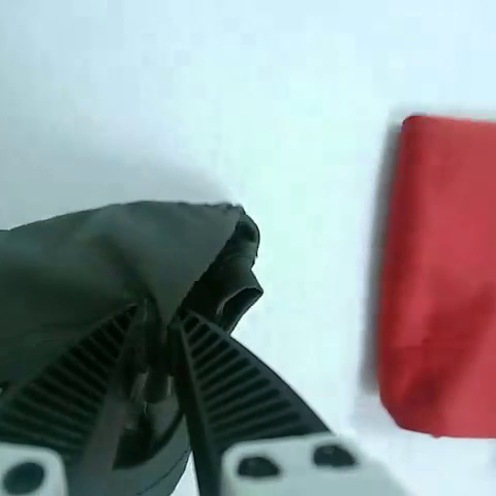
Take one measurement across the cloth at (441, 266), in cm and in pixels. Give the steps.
Physical span ≈ 13.8 cm
Edges: (441, 118), (441, 435)
Span in the image = 435 − 118 = 317 px
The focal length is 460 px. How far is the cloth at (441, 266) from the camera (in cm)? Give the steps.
Distance = focal length × physical span ÷ span in the image = 460 × 13.8 ÷ 317 = 20.0 cm
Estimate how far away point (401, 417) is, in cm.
21.2
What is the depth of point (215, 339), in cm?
11.3
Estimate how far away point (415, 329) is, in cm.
21.0
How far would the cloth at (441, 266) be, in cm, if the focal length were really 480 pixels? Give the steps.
Distance = focal length × physical span ÷ span in the image = 480 × 13.8 ÷ 317 = 20.9 cm
